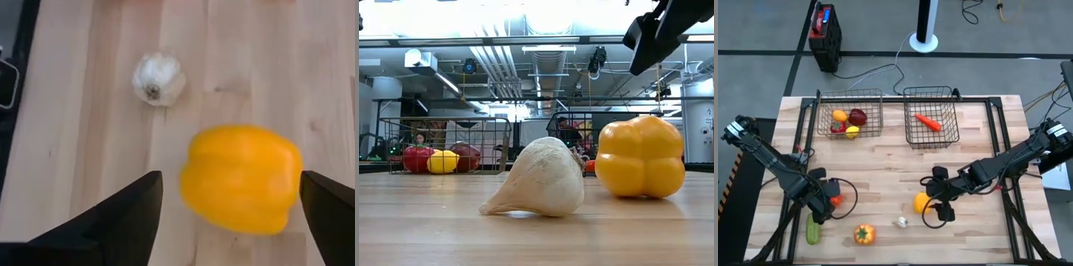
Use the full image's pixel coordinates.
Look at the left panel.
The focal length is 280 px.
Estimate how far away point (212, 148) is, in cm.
18.0
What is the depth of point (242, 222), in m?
0.175
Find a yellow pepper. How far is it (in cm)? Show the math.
Position in the image: (238, 179)
Edge pixels: (225, 228), (258, 127)
Size in the image = √((258 - 225)² + (228 - 127)²) = 106 px
Real size ≈ 7.0 cm
Distance from the camera = focal length × real size / size in the image = 280 × 7.0 / 106 = 18.5 cm
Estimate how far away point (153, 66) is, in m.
0.221
